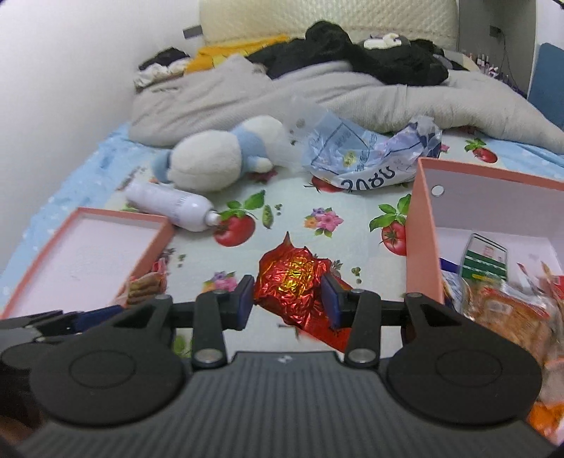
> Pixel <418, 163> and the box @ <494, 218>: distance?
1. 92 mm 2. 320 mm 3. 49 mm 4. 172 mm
4
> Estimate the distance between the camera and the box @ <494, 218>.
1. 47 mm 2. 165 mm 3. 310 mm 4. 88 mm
3
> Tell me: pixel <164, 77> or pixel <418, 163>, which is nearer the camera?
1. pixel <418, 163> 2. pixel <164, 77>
1
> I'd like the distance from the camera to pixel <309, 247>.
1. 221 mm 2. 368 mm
2
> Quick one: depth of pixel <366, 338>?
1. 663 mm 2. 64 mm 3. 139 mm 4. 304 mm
2
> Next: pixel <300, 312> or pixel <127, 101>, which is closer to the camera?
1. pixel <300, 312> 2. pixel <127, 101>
1
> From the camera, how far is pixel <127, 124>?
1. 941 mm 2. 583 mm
1
